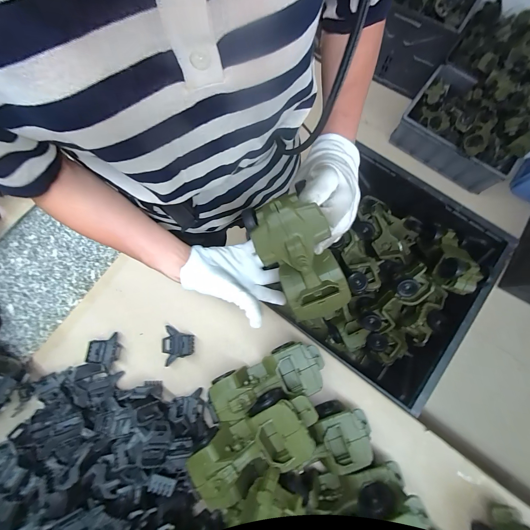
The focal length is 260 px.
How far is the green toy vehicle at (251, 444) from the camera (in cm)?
35.5
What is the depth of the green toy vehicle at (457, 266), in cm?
55.7
